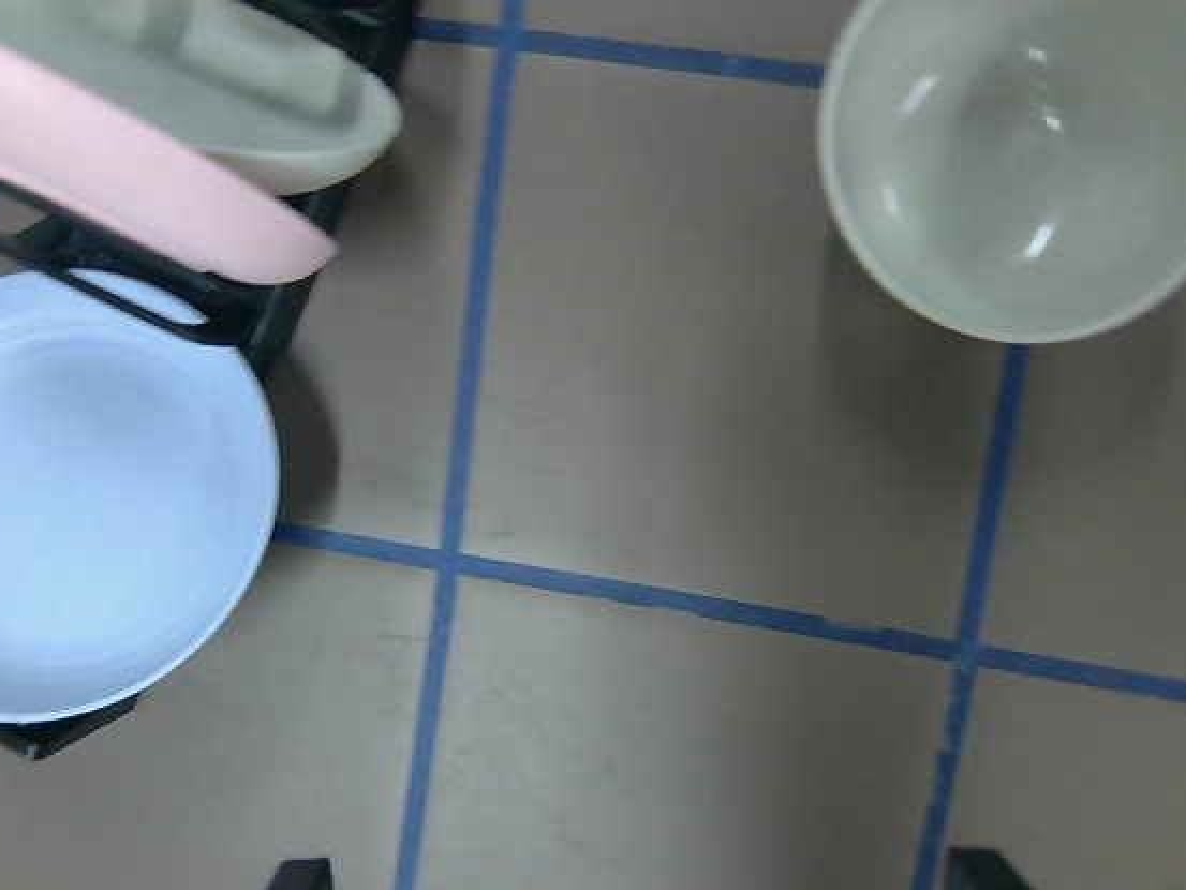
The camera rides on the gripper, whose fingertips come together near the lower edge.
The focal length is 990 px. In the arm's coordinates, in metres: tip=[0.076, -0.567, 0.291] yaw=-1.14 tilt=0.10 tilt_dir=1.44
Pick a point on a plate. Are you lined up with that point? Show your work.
Plate: pixel (69, 462)
Spot straight below the gripper: (641, 602)
Error right in the picture ~ -0.259 m
Error up in the picture ~ 0.071 m
Picture right, in the arm's axes = (cos(yaw), sin(yaw)) = (cos(-1.14), sin(-1.14)) = (0.418, -0.909)
Picture up, in the arm's axes = (-sin(yaw), cos(yaw)) = (0.909, 0.418)
Move = error right * picture right + error up * picture up = -0.259 * (0.418, -0.909) + 0.071 * (0.909, 0.418) = (-0.044, 0.265) m
Target = tip + move = (0.076, -0.567) + (-0.044, 0.265) = (0.032, -0.302) m
Length of the move = sqrt((-0.044)**2 + 0.265**2) = 0.269 m
Lined up (within 0.02 m)? 0.269 >= 0.02, so no
